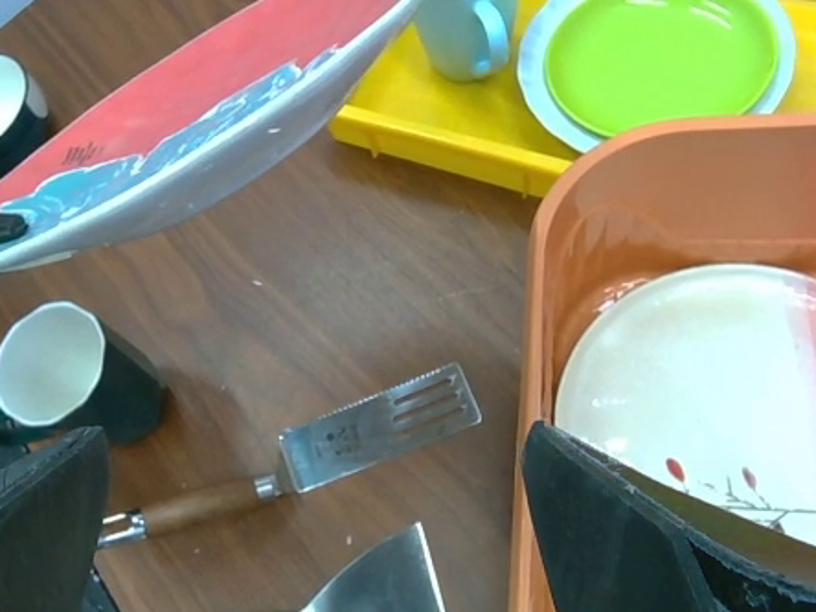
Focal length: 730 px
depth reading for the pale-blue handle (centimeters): 48.8
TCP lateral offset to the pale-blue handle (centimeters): 11.4 to the right
